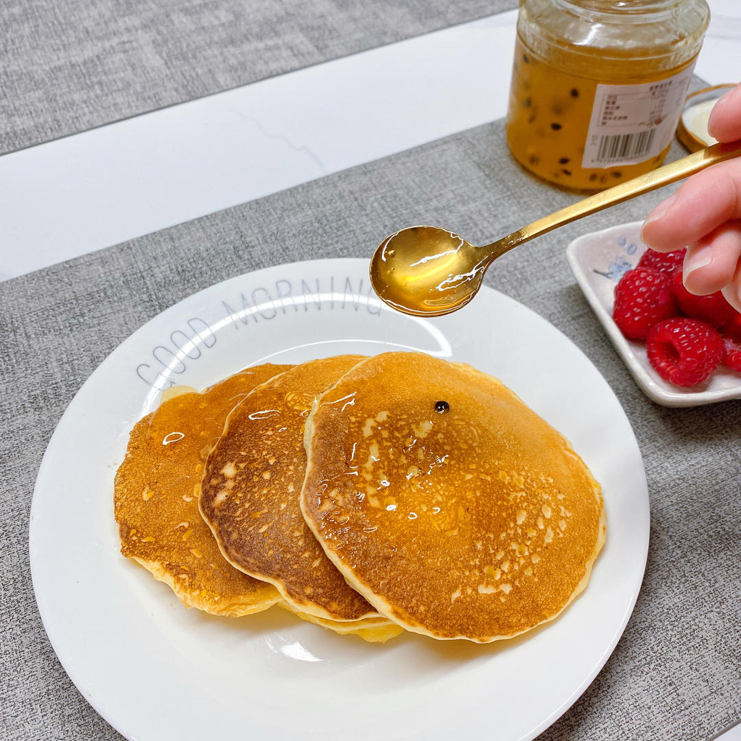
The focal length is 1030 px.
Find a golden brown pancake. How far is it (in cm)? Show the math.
Position in the image: (447, 499)
Edges: (321, 397), (572, 597)
Size in pixels = √((572 − 321)² + (597 − 397)²) = 321 px
True size ≈ 9.2 cm
Distance from the camera = focal length × true size ÷ size in pixels = 1030 × 9.2 ÷ 321 = 29.5 cm
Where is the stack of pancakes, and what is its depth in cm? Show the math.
Position in the image: (362, 501)
Edges: (118, 475), (603, 523)
Size in pixels = √((603 − 118)² + (523 − 475)²) = 487 px
True size ≈ 14.0 cm
Distance from the camera = focal length × true size ÷ size in pixels = 1030 × 14.0 ÷ 487 = 29.6 cm
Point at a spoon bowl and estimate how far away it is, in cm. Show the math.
Position in the image: (427, 270)
Edges: (370, 272), (484, 270)
Size in pixels = √((484 − 370)² + (272 − 270)²) = 114 px
True size ≈ 3.5 cm
Distance from the camera = focal length × true size ÷ size in pixels = 1030 × 3.5 ÷ 114 = 31.6 cm
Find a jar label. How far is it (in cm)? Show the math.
Position in the image: (633, 120)
Edges: (582, 160), (693, 68)
Size in pixels = √((693 − 582)² + (160 − 68)²) = 144 px
True size ≈ 5.4 cm
Distance from the camera = focal length × true size ÷ size in pixels = 1030 × 5.4 ÷ 144 = 38.6 cm
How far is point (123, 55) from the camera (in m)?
0.496
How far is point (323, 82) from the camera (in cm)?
48.8
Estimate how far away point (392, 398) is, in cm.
31.4
